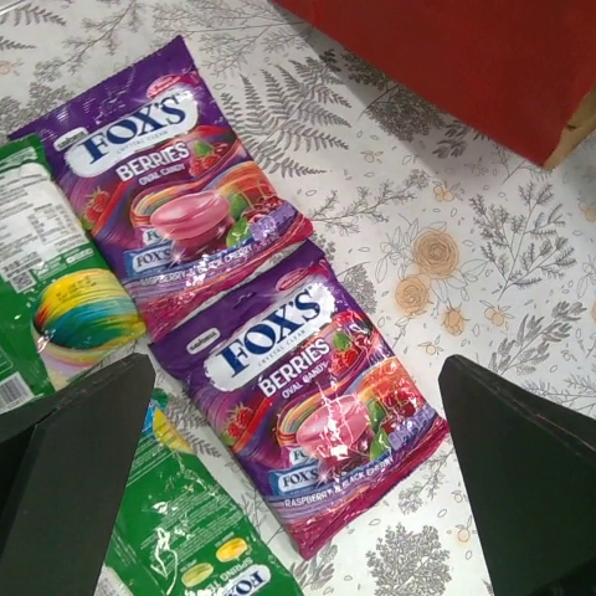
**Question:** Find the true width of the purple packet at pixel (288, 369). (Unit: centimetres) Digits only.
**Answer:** 12.7

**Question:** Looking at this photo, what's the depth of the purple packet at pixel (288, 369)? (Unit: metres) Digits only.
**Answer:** 0.319

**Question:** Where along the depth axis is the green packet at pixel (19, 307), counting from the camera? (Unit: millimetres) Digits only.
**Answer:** 289

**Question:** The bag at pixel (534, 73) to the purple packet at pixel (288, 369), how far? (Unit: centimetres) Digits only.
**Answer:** 23.3

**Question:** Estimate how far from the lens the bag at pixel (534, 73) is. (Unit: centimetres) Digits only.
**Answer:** 28.0

